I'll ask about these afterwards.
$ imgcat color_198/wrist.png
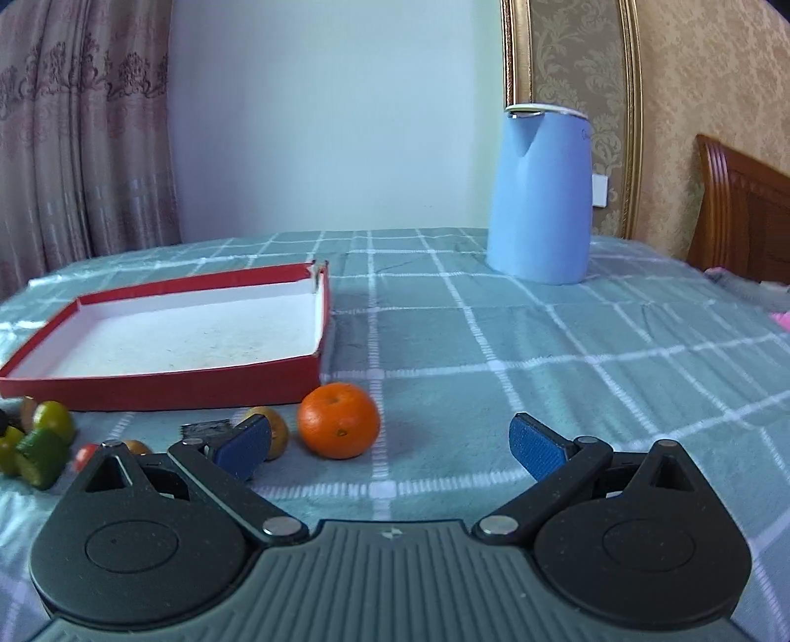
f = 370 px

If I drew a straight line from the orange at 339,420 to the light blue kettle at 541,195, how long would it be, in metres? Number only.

0.379

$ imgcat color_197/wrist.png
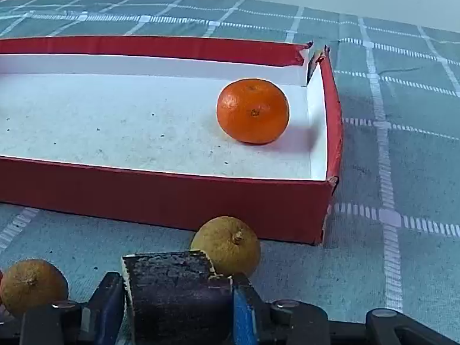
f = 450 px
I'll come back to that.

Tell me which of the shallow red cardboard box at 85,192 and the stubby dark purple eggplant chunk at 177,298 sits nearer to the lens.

stubby dark purple eggplant chunk

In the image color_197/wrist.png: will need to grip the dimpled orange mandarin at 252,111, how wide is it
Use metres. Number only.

0.045

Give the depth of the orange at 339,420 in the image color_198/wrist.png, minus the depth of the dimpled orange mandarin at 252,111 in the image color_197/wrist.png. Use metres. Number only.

-0.075

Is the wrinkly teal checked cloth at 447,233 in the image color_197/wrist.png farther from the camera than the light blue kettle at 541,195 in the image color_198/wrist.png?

No.

